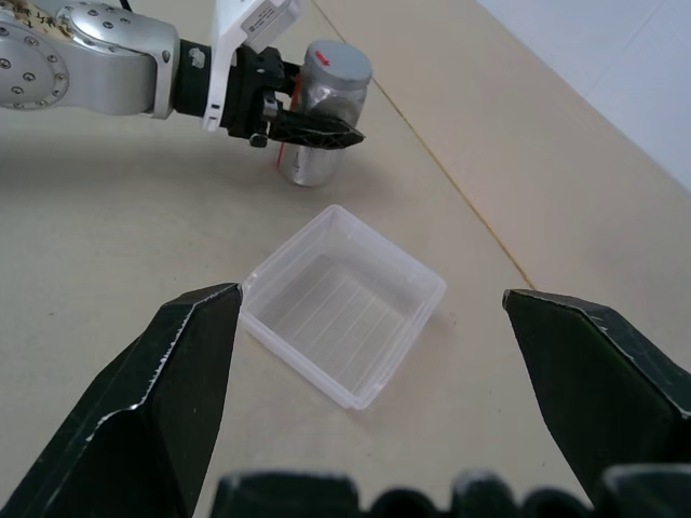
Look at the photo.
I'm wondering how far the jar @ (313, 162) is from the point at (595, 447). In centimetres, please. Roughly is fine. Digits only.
30

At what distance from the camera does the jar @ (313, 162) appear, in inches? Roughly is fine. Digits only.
14

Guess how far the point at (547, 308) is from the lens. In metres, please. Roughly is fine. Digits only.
0.08

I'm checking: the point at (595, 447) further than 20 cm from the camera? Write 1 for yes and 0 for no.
0

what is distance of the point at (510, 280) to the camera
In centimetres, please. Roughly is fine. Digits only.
37

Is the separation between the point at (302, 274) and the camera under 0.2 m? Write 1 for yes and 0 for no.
0

